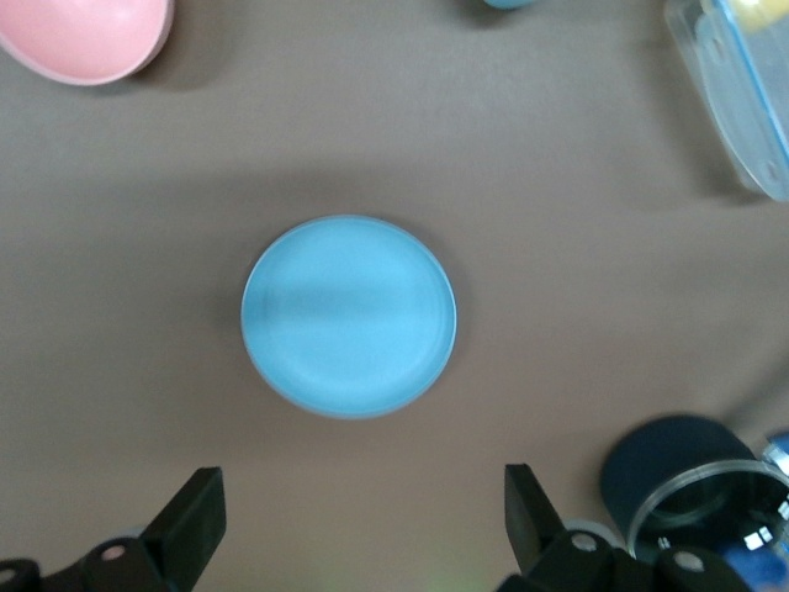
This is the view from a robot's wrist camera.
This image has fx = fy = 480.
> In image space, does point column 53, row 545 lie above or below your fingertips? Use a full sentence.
In the 2D image, point column 53, row 545 is below the fingertips.
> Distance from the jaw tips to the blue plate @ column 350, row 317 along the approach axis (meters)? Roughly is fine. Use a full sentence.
The approach depth from the fingertips to the blue plate @ column 350, row 317 is about 0.30 m.
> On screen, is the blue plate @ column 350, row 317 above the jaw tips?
Yes.
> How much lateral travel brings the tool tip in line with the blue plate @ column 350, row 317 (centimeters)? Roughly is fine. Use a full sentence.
The off-center distance of the blue plate @ column 350, row 317 from the gripper centerline is 3 cm to the left.
